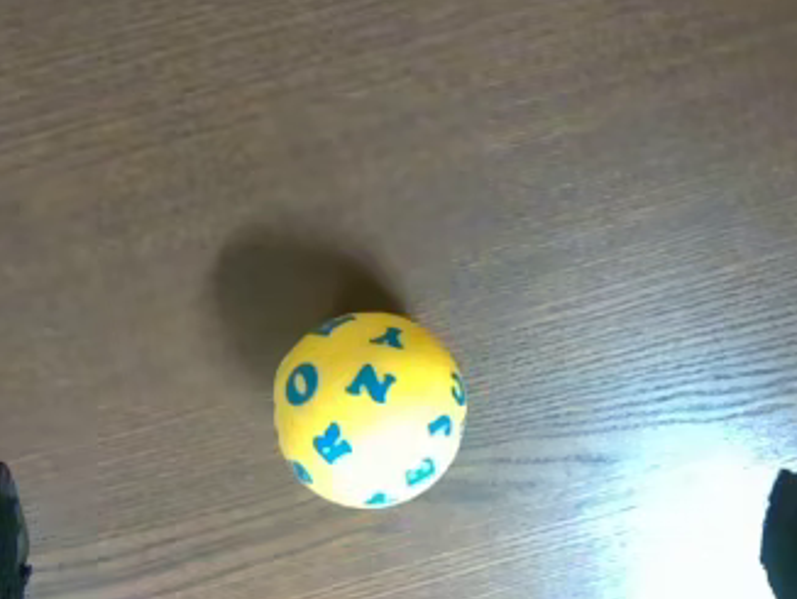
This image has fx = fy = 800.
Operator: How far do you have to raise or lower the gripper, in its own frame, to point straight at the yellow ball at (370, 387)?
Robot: down 0.08 m
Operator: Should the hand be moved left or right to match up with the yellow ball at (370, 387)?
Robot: left
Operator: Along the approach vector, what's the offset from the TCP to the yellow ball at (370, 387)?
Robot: 0.13 m
